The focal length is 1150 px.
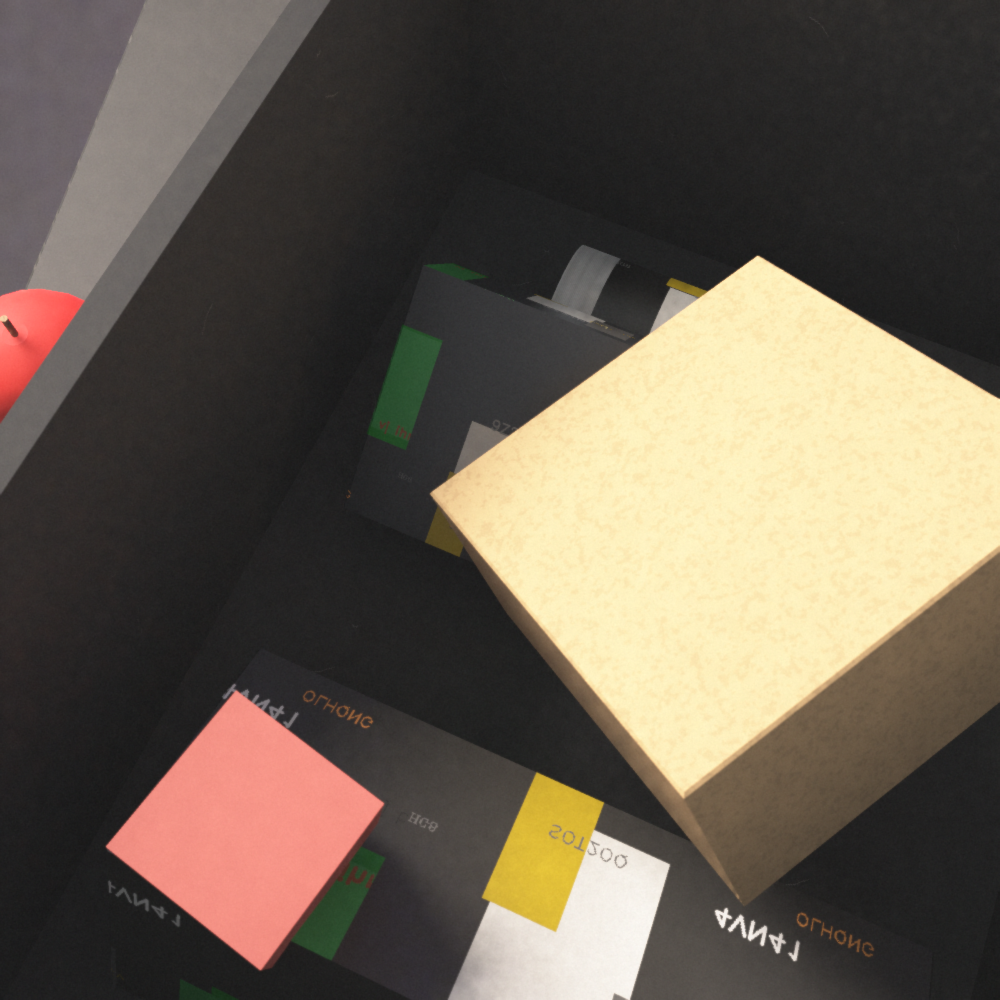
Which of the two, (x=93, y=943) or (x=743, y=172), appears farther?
(x=743, y=172)

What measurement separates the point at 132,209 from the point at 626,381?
268 mm

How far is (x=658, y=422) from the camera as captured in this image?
29.9cm

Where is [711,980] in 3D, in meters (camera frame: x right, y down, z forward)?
(0.054, 0.122, 0.292)

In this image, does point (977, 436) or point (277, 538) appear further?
point (277, 538)

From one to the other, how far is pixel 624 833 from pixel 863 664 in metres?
0.108

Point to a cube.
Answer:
[248,830]

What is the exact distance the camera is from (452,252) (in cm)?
47.2

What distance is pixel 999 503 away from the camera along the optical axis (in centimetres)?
24.7

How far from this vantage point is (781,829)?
0.261m

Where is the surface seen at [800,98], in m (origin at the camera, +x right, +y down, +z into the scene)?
(0.100, -0.133, 0.380)

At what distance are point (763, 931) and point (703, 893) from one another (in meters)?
0.018

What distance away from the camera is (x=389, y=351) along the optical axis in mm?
454

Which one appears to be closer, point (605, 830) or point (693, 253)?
point (605, 830)

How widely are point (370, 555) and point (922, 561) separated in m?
0.224

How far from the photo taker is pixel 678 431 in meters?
0.294

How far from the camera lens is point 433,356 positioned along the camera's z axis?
0.377m

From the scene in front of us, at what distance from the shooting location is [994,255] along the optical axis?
15.96 inches
